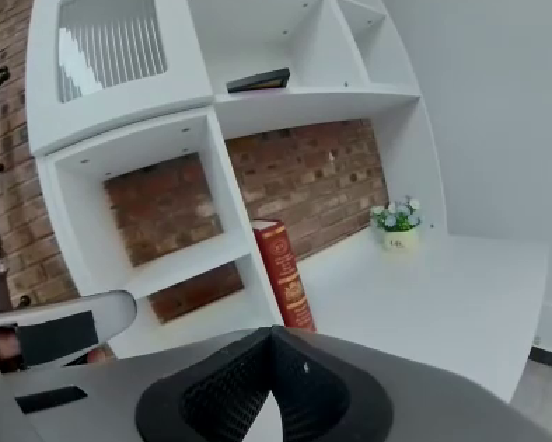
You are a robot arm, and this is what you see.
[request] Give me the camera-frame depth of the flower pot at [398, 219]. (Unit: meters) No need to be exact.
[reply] about 0.64 m
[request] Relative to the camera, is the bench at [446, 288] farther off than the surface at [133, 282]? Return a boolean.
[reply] true
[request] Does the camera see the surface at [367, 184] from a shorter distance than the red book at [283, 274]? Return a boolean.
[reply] false
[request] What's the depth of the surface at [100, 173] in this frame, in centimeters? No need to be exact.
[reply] about 36 cm
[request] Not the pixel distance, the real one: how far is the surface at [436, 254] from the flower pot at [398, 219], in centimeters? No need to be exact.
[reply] about 17 cm
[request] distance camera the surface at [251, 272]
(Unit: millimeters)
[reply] about 410 mm
